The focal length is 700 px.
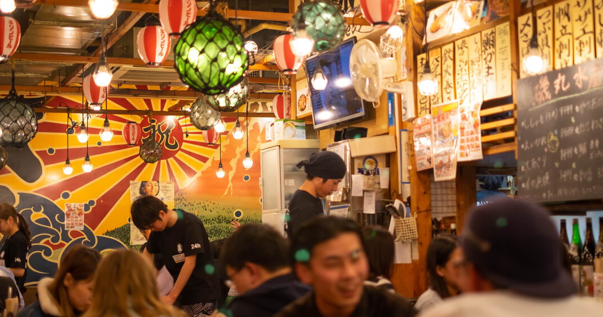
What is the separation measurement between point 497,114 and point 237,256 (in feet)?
11.7

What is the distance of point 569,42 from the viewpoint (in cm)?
487

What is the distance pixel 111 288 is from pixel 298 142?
6526 millimetres

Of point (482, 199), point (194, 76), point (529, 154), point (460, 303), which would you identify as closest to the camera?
point (460, 303)

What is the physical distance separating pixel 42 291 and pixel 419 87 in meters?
3.35

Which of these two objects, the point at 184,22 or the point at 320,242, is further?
the point at 184,22

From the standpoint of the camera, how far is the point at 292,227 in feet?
17.3

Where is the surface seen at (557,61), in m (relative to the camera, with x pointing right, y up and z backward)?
(1.84, 0.69, -4.99)

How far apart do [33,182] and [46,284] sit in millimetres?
11097

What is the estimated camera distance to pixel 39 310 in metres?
3.38

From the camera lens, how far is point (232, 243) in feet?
9.78

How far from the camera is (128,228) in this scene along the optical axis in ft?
46.9

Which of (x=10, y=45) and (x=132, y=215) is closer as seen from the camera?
(x=132, y=215)

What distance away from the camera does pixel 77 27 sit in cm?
907

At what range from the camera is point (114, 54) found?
1141cm

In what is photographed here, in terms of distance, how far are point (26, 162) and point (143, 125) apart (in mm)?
2415

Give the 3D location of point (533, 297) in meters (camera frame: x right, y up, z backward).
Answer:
(0.50, -0.30, -1.51)

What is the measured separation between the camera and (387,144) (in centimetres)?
713

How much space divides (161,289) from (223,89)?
83.7 inches

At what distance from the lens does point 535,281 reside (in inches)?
60.1

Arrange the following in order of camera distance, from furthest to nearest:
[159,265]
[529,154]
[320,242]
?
[159,265] → [529,154] → [320,242]

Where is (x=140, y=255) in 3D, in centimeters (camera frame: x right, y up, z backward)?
(-66, -40, -287)

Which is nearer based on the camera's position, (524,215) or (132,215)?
(524,215)
